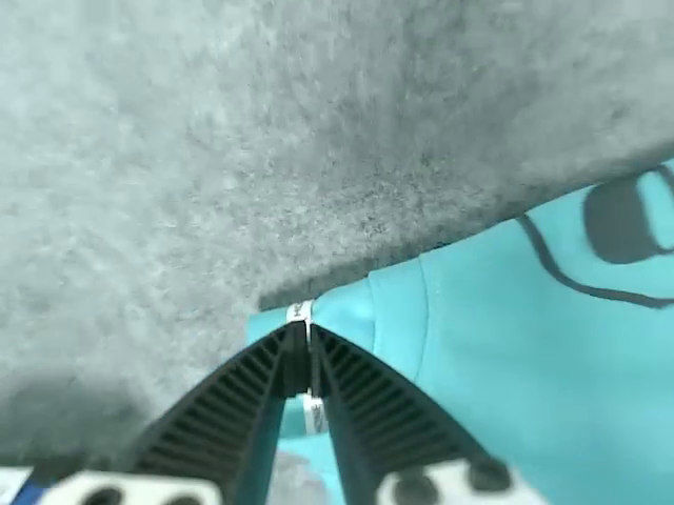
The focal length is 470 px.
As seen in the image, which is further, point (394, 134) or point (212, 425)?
point (394, 134)

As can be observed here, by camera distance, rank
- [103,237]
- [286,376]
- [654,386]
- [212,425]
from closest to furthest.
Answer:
1. [212,425]
2. [286,376]
3. [654,386]
4. [103,237]

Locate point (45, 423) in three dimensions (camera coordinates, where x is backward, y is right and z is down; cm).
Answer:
(-22.3, -13.6, 8.0)

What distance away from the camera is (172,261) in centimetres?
20.5

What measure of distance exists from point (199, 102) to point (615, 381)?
0.199 metres

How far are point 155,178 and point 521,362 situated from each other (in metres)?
0.167

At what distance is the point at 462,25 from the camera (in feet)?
0.594

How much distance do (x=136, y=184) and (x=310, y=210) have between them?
75 mm

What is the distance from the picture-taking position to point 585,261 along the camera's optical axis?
0.597 feet

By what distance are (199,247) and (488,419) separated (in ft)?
0.451

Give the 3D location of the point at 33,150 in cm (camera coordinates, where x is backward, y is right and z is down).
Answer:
(-20.7, -13.2, -4.5)

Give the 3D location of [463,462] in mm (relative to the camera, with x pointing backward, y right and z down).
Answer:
(-79, 21, 35)

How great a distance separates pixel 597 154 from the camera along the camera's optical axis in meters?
0.181

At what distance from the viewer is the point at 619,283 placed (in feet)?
0.594

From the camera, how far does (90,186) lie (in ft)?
0.675

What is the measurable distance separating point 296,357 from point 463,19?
5.60 inches

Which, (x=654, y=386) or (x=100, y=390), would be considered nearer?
(x=654, y=386)

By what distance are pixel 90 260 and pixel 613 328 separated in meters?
0.218

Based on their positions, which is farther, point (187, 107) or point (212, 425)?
point (187, 107)

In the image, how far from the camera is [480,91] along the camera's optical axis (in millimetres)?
183

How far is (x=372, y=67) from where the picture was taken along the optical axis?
18.7 centimetres

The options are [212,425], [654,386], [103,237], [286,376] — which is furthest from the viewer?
[103,237]

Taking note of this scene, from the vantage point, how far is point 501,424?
0.190 meters
